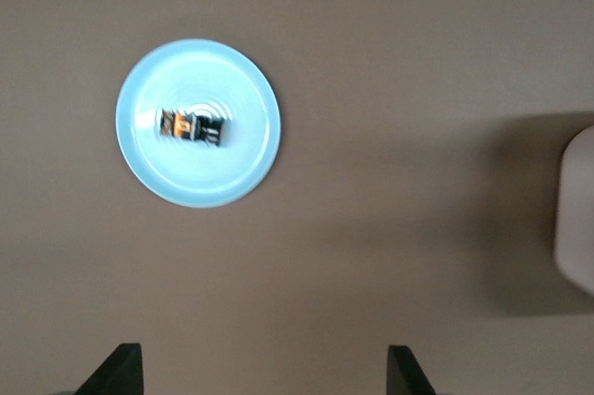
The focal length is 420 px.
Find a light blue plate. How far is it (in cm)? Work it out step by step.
Position in the image: (193, 76)
Edges: (198, 40), (198, 206)
Apparent size = 206 − 40 = 166 px
True size ≈ 18.6 cm
Distance from the camera = focal length × true size ÷ apparent size = 420 × 18.6 ÷ 166 = 47.1 cm
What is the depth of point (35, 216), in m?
0.503
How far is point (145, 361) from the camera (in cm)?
54.1
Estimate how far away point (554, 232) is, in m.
0.520
